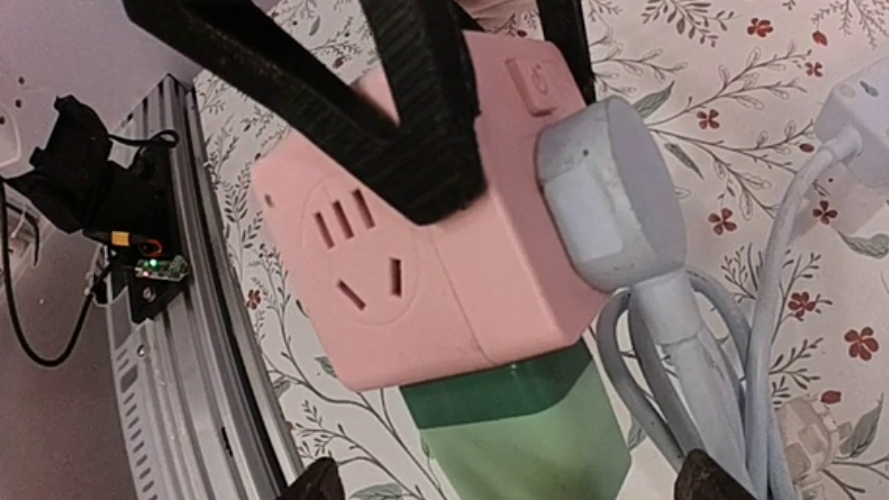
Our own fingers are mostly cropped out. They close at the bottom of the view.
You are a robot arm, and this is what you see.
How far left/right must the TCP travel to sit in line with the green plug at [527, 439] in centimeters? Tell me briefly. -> 0.4 cm right, roughly.
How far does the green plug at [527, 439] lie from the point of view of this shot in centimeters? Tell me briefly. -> I'd say 10.3 cm.
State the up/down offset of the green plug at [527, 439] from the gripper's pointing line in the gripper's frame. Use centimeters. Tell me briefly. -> About 0.1 cm up.
